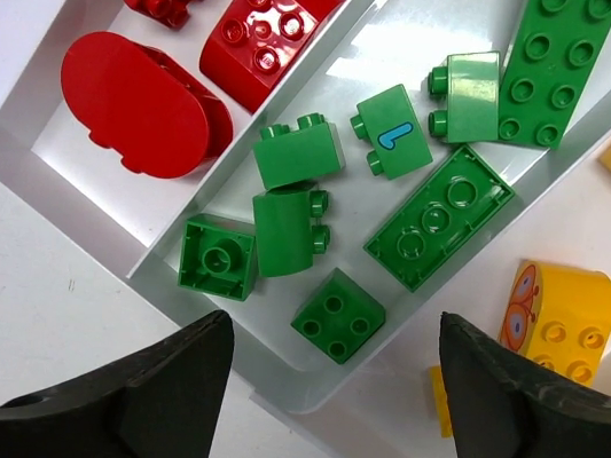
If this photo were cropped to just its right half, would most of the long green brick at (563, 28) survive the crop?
Yes.
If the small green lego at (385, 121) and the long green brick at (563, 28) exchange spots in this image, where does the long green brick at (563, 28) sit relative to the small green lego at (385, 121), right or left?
Left.
